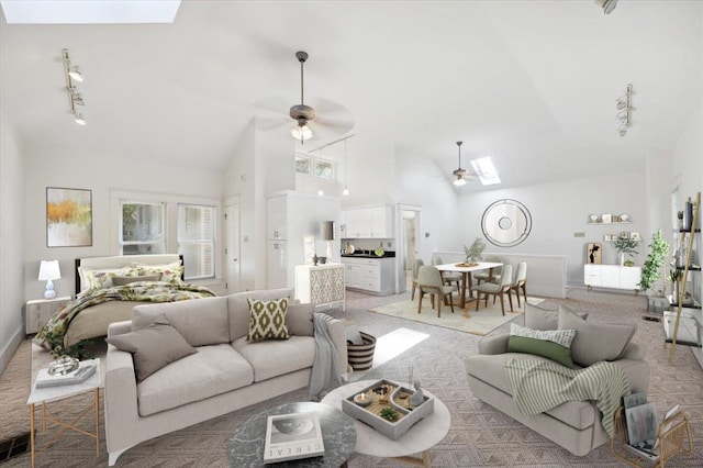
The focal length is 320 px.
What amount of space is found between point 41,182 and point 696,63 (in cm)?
864

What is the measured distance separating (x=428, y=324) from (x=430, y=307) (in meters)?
1.19

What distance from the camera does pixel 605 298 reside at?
22.3 ft

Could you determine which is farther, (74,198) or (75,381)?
(74,198)

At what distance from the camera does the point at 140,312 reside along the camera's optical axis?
2643 mm

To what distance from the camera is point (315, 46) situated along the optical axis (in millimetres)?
3949

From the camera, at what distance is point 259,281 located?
593cm

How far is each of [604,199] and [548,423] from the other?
7.66 meters

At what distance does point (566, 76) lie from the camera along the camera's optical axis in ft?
14.3

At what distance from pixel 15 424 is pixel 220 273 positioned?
441 cm

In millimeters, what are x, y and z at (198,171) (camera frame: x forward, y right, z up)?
(6496, -3111, 1260)

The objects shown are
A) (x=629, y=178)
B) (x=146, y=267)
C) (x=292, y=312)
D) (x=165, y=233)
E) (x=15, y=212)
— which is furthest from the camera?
(x=629, y=178)

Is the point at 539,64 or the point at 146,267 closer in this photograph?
the point at 539,64

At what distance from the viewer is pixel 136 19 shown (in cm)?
326

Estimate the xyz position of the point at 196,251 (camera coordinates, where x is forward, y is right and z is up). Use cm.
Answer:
(660, -321, -35)

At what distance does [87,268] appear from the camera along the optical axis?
5.02 meters

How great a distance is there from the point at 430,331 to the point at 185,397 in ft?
11.1

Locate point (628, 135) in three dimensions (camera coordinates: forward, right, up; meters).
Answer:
(5.84, 5.06, 1.79)

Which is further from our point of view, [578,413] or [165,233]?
[165,233]

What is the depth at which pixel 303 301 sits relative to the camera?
550 centimetres

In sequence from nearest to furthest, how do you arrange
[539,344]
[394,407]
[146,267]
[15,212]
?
[394,407] → [539,344] → [15,212] → [146,267]

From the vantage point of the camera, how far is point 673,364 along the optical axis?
3.44 m

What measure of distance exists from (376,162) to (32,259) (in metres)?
6.59
